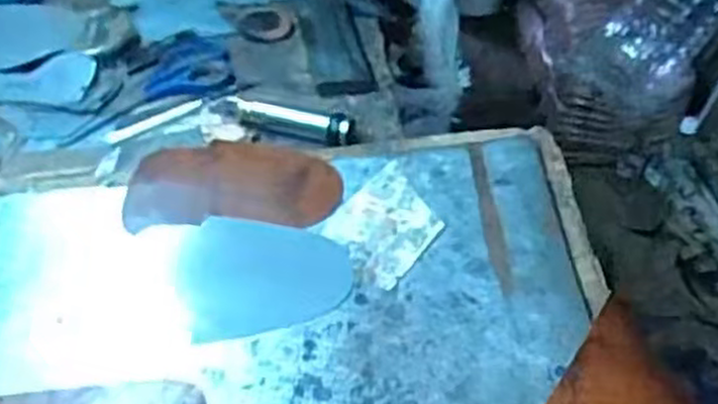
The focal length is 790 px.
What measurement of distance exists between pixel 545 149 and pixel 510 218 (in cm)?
8.0

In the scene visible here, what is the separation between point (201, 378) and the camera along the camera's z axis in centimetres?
50.1

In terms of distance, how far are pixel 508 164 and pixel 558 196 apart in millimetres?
45

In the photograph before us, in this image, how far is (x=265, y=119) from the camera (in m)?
0.69

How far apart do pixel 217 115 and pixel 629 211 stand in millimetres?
1312

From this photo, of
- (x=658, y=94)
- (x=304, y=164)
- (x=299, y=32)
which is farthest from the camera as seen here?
(x=658, y=94)

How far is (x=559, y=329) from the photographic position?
1.690ft

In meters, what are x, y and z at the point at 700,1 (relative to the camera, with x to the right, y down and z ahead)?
(0.736, -0.432, 1.722)

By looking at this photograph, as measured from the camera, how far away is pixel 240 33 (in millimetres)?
797

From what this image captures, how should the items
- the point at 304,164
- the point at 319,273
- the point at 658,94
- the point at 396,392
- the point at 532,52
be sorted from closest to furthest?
the point at 396,392
the point at 319,273
the point at 304,164
the point at 658,94
the point at 532,52

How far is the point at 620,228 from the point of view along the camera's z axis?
1.78m

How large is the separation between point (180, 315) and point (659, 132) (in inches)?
59.40

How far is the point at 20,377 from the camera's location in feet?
1.68

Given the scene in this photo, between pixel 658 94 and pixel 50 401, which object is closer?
pixel 50 401

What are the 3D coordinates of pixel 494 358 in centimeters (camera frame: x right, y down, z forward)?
(8.6, 9.9, 50.6)

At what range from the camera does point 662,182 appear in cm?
178.5

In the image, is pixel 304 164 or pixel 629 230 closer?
pixel 304 164

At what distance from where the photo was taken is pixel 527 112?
230.6 cm

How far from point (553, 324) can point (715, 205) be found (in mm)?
1385

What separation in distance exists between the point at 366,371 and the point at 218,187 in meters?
0.20

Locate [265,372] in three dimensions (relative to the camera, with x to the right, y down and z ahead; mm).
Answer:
(-60, 109, 508)

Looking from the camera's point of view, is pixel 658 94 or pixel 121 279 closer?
pixel 121 279

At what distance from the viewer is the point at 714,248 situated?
5.597 feet
